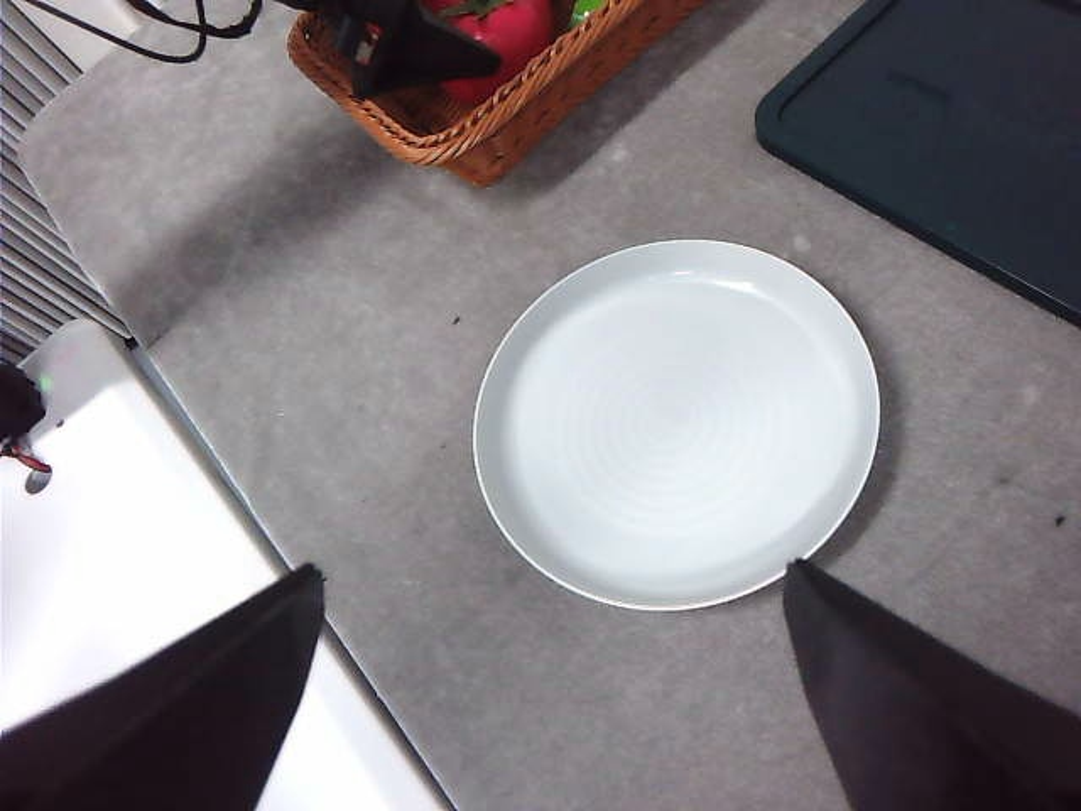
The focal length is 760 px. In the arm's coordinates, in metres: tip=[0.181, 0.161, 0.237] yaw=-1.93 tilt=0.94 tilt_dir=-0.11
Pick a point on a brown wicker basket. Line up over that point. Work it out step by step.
Brown wicker basket: at (500, 136)
Going straight down, the gripper lands at: (728, 743)
Gap right in the image ≈ -0.085 m
Gap up in the image ≈ 0.310 m
Image right, in the arm's axes = (cos(yaw), sin(yaw)) = (cos(-1.93), sin(-1.93)) = (-0.352, -0.936)
Image up, in the arm's axes = (-sin(yaw), cos(yaw)) = (0.936, -0.352)
Move = gap right * image right + gap up * image up = -0.085 * (-0.352, -0.936) + 0.310 * (0.936, -0.352) = (0.320, -0.030) m
Target = tip + move = (0.181, 0.161) + (0.320, -0.030) = (0.501, 0.131) m
Distance to move = sqrt(0.320^2 + (-0.030)^2) = 0.321 m
Lined up before moving (within 0.02 m)? 0.321 >= 0.02, so no
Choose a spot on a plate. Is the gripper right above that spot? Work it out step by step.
Plate: at (678, 414)
Going straight down, the gripper lands at: (728, 743)
Gap right in the image ≈ -0.006 m
Gap up in the image ≈ 0.141 m
Image right, in the arm's axes = (cos(yaw), sin(yaw)) = (cos(-1.93), sin(-1.93)) = (-0.352, -0.936)
Image up, in the arm's axes = (-sin(yaw), cos(yaw)) = (0.936, -0.352)
Move = gap right * image right + gap up * image up = -0.006 * (-0.352, -0.936) + 0.141 * (0.936, -0.352) = (0.134, -0.044) m
Target = tip + move = (0.181, 0.161) + (0.134, -0.044) = (0.315, 0.117) m
Distance to move = sqrt(0.134^2 + (-0.044)^2) = 0.141 m
Lined up (within 0.02 m)? 0.141 >= 0.02, so no
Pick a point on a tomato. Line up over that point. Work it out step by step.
Tomato: at (512, 26)
Going straight down, the gripper lands at: (728, 743)
Gap right in the image ≈ -0.071 m
Gap up in the image ≈ 0.368 m
Image right, in the arm's axes = (cos(yaw), sin(yaw)) = (cos(-1.93), sin(-1.93)) = (-0.352, -0.936)
Image up, in the arm's axes = (-sin(yaw), cos(yaw)) = (0.936, -0.352)
Move = gap right * image right + gap up * image up = -0.071 * (-0.352, -0.936) + 0.368 * (0.936, -0.352) = (0.369, -0.063) m
Target = tip + move = (0.181, 0.161) + (0.369, -0.063) = (0.550, 0.098) m
Distance to move = sqrt(0.369^2 + (-0.063)^2) = 0.374 m
Lined up before moving (within 0.02 m)? 0.374 >= 0.02, so no
